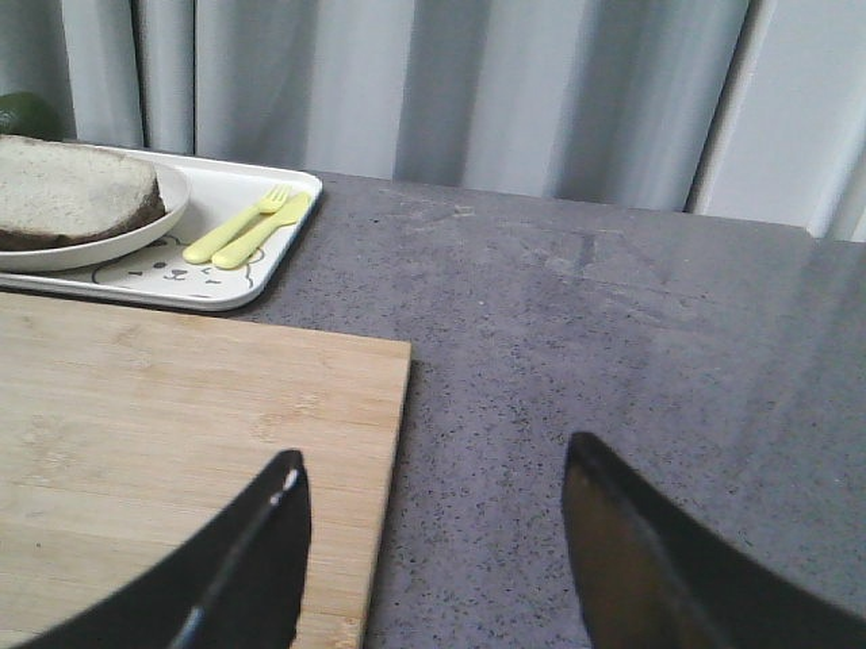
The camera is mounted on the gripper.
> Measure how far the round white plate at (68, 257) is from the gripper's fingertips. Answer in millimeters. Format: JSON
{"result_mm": 437}
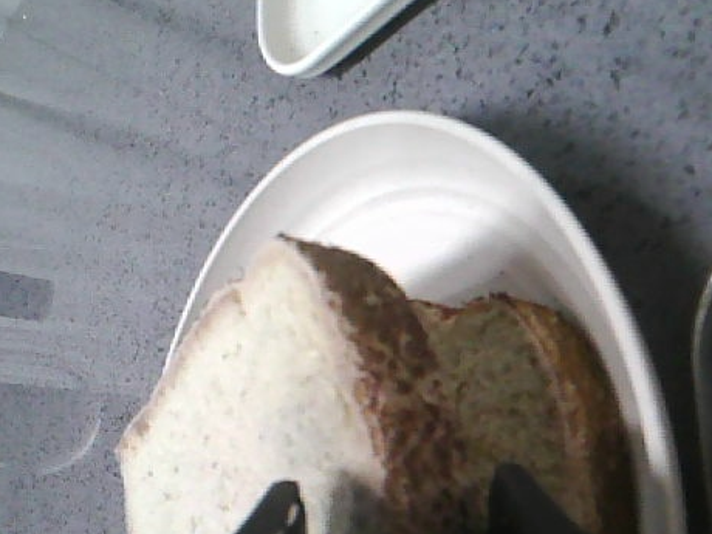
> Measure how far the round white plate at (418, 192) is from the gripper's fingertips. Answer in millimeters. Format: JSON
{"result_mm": 101}
